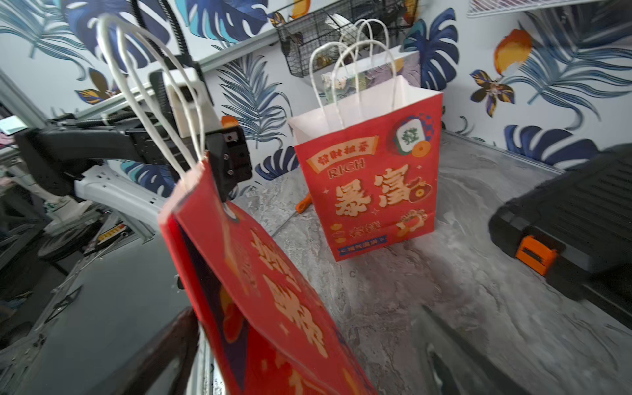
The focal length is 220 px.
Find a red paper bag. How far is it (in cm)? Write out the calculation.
Pixel: (369, 165)
Endpoints: (309, 189), (439, 145)
Apparent size = √((439 - 309)² + (189 - 145)²) = 137 px
Actual size ≈ 20.9 cm
Distance = focal length · actual size / apparent size = 220 · 20.9 / 137 = 33.6 cm
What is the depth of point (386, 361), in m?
0.319
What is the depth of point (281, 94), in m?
0.750
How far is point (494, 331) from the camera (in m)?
0.307
